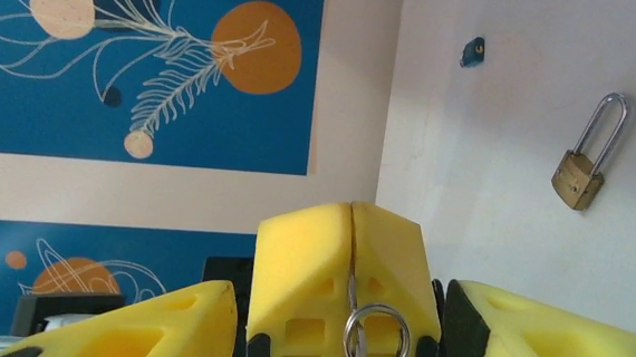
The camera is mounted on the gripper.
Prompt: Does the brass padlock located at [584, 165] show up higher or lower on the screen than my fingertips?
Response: The brass padlock located at [584, 165] is higher in the shot.

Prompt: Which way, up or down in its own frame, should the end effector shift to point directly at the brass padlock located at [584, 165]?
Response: In the tool frame, the vertical direction toward the brass padlock located at [584, 165] is down.

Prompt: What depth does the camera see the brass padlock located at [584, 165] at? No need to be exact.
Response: The brass padlock located at [584, 165] lies at roughly 268 mm from the camera.

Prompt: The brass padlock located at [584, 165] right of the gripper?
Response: yes

